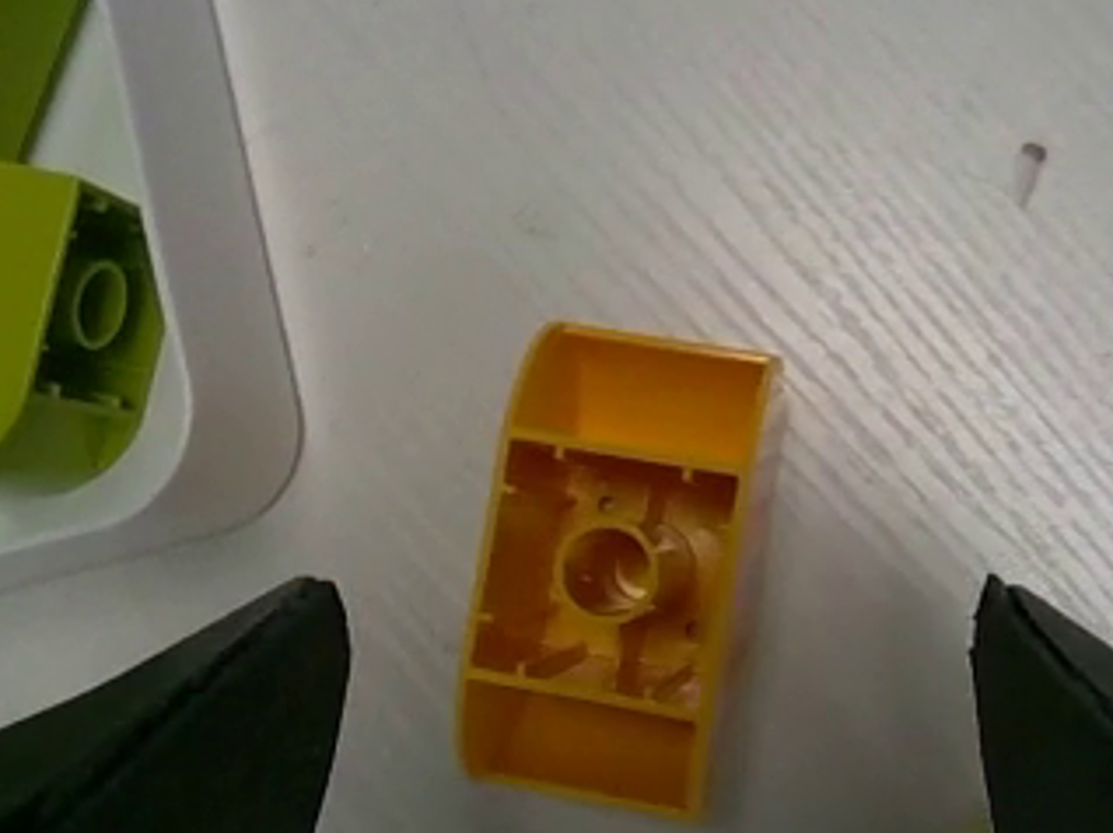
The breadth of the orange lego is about 0.031 m.
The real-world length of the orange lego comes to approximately 0.061 m.
